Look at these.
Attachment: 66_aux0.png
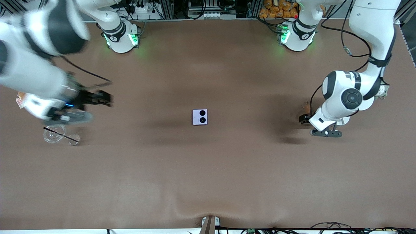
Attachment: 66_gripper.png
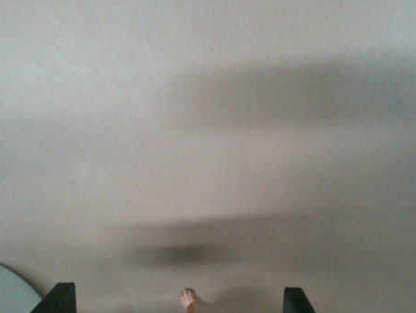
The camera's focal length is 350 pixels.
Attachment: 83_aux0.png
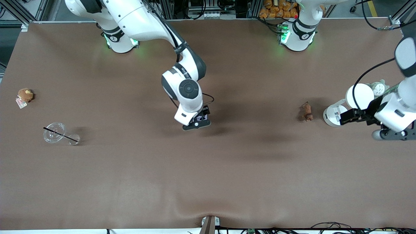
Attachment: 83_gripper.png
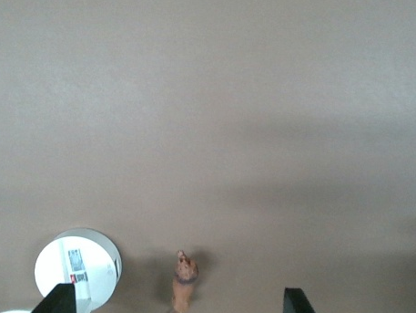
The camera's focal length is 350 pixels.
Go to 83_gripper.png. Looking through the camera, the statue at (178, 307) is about 49.0cm away.
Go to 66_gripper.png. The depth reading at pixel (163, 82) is 18.7cm.
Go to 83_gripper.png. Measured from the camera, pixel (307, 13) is 49.2cm away.
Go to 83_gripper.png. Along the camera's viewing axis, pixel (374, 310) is 55.0cm out.
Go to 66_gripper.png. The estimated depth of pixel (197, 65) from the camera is 18.4cm.
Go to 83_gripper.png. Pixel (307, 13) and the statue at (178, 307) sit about 44.7cm from each other.
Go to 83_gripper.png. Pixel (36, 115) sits 49.7cm from the camera.
